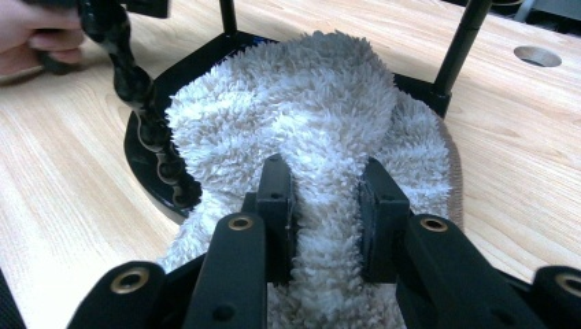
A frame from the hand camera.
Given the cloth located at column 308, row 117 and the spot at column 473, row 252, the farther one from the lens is the cloth located at column 308, row 117.
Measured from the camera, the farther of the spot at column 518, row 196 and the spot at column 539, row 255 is the spot at column 518, row 196.
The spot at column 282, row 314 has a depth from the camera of 8 centimeters.
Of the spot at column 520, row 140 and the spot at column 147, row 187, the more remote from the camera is the spot at column 520, row 140.
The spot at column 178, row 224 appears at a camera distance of 20 centimeters.
